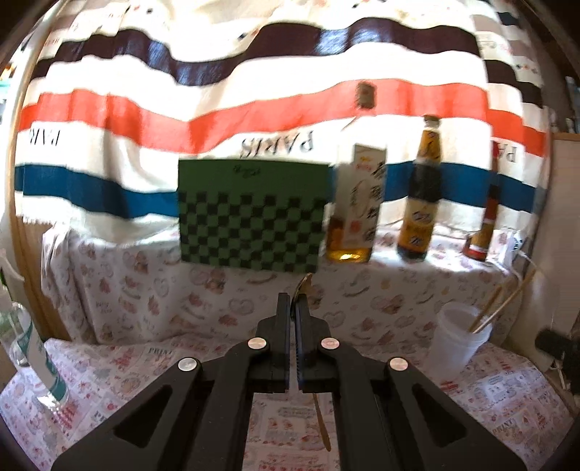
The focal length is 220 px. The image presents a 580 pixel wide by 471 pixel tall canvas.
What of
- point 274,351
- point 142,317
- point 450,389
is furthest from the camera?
point 142,317

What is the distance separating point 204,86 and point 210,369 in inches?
15.29

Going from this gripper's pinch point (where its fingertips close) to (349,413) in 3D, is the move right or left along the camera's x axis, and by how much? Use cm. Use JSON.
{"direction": "right", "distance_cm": 1.7}

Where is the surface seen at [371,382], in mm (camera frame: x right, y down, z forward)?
(29, 49, 63)

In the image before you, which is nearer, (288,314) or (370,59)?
(288,314)

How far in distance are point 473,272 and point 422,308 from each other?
0.409ft

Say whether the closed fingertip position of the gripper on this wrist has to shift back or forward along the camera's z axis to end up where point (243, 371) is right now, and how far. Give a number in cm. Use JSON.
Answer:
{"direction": "back", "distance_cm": 6.7}

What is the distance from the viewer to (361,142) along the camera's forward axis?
0.253 metres

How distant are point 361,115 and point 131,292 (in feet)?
1.496

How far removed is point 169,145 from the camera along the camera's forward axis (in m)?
0.287

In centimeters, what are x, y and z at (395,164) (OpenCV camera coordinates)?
(16.8, -12.3, 30.8)

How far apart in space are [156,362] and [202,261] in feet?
0.618

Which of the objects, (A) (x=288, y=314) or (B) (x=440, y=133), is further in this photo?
(B) (x=440, y=133)

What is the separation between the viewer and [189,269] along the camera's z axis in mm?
286

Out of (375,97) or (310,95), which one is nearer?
(375,97)

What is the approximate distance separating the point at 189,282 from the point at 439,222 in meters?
0.413

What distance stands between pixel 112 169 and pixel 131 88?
132 millimetres

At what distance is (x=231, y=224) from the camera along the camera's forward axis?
0.248m

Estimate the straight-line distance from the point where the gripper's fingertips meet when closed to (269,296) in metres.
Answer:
0.171

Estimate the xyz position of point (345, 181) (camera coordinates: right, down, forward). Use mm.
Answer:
(73, -78, 272)

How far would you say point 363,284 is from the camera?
298 mm

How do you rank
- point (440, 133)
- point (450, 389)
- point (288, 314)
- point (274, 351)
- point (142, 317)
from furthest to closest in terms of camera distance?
point (142, 317) → point (440, 133) → point (450, 389) → point (288, 314) → point (274, 351)

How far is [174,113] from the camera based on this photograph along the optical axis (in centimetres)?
28.1

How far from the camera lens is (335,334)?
0.321 meters

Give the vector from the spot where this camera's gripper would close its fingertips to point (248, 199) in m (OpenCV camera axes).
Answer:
(-0.043, -0.081, 0.107)

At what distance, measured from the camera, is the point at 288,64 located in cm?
24.9

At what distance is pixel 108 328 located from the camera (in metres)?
0.310
